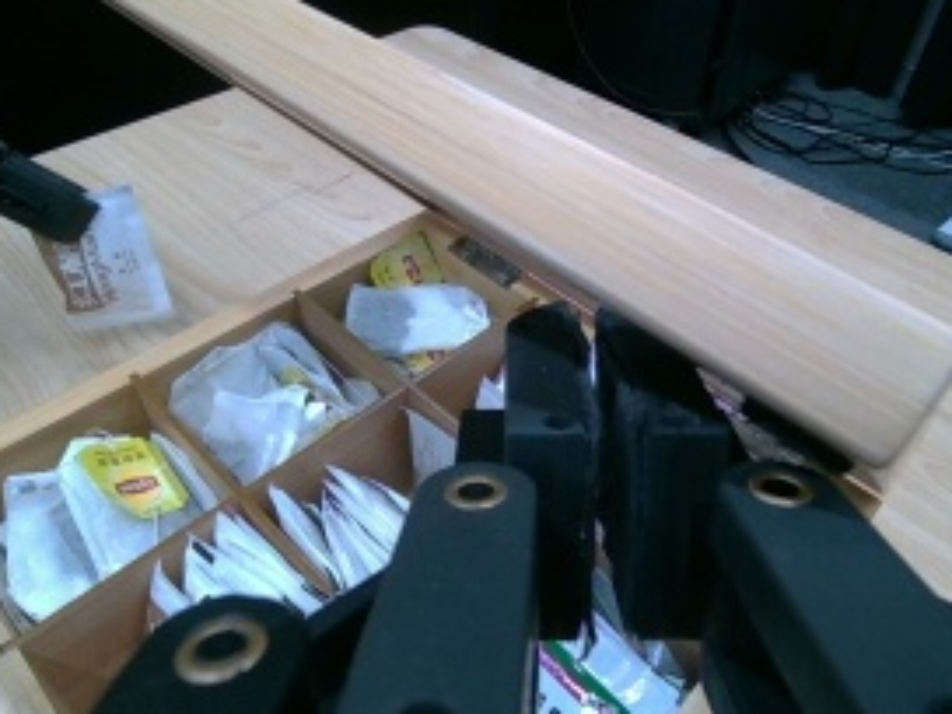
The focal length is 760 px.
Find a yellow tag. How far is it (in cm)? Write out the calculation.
Position in the image: (120, 460)
Endpoints: (111, 495), (159, 455)
Apparent size = √((159 − 111)² + (495 − 455)²) = 62 px
Physical size ≈ 2.0 cm
Depth = focal length × physical size ÷ apparent size = 760 × 2.0 ÷ 62 = 24.5 cm
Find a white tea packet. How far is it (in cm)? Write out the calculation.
Position in the image: (106, 267)
Endpoints: (57, 279), (153, 247)
Apparent size = √((153 − 57)² + (279 − 247)²) = 101 px
Physical size ≈ 4.6 cm
Depth = focal length × physical size ÷ apparent size = 760 × 4.6 ÷ 101 = 34.6 cm
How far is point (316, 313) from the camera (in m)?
0.303
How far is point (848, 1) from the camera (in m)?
2.112
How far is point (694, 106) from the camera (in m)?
1.793
